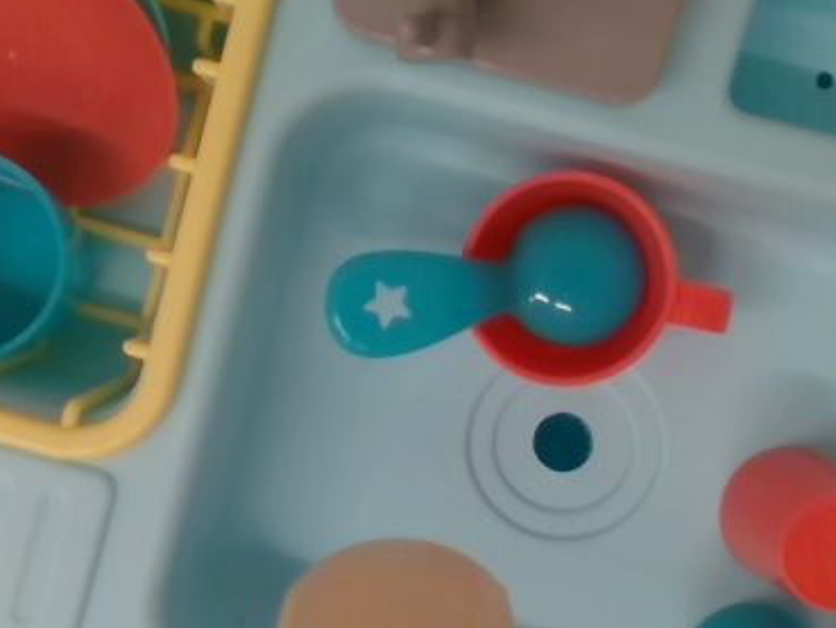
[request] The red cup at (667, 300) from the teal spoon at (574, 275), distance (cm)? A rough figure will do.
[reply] Around 3 cm
